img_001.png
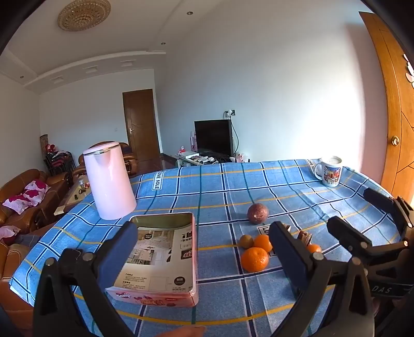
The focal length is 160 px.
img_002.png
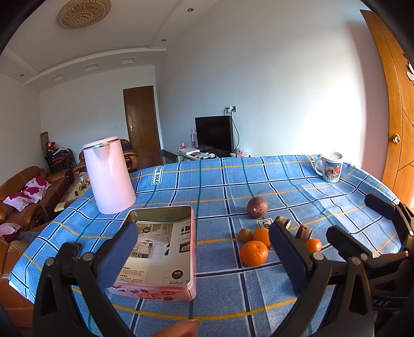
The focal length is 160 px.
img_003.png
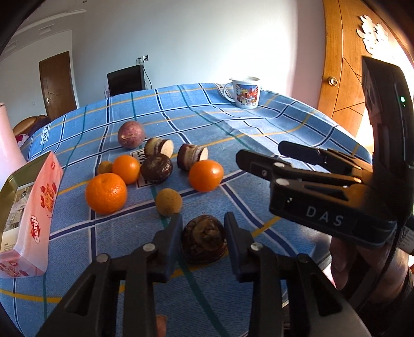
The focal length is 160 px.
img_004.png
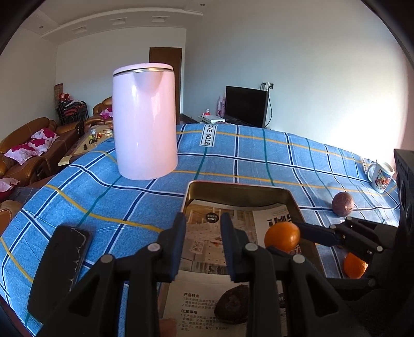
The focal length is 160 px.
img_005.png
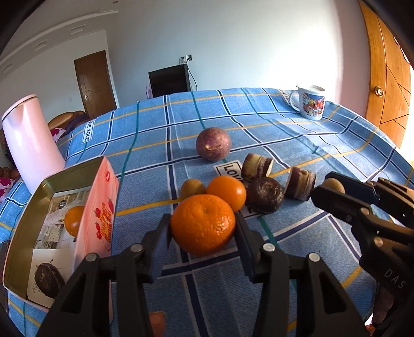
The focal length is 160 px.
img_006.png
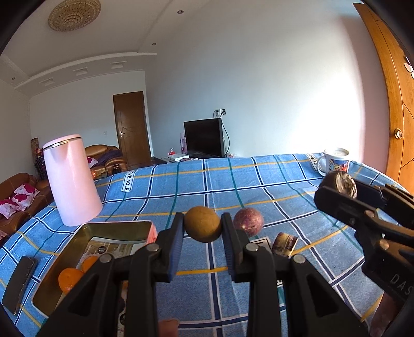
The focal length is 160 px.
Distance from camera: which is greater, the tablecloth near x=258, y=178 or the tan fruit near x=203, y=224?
The more distant is the tablecloth.
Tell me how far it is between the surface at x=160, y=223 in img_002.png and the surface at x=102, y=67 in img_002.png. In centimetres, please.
Best guess: 443.4 cm.
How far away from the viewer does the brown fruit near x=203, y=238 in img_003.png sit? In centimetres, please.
Roughly 10.4 cm.
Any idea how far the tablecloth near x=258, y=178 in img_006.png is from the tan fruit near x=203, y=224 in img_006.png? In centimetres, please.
36.1 cm
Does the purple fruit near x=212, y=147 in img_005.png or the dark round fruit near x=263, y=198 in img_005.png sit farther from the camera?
That would be the purple fruit.
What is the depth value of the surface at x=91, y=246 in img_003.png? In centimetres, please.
11.2 cm.
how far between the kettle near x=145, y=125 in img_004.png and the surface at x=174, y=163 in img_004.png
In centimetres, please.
roughly 11.1 cm
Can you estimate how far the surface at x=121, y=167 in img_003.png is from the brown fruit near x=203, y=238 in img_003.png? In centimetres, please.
My estimate is 12.6 cm.
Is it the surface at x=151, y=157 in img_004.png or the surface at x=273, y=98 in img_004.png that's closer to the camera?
The surface at x=151, y=157 in img_004.png is the nearer one.
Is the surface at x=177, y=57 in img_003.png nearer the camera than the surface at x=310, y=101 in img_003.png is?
No
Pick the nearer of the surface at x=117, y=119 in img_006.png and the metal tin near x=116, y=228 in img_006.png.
Pretty sure it's the metal tin near x=116, y=228 in img_006.png.
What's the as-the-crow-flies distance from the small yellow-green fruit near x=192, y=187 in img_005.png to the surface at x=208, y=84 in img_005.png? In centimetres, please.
About 160.2 cm apart.
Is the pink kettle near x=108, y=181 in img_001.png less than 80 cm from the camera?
Yes
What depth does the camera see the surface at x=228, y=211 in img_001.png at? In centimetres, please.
It's roughly 40.2 cm from the lens.
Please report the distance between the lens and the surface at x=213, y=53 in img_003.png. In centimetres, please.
Roughly 100.3 cm.
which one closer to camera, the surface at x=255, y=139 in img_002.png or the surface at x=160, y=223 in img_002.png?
The surface at x=160, y=223 in img_002.png is closest.
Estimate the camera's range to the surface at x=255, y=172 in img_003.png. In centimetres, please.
12.4 cm, roughly.
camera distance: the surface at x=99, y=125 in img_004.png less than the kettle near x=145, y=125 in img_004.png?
No
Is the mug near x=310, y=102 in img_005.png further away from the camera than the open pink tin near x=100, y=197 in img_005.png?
Yes
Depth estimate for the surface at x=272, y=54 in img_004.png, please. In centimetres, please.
124.3 cm.
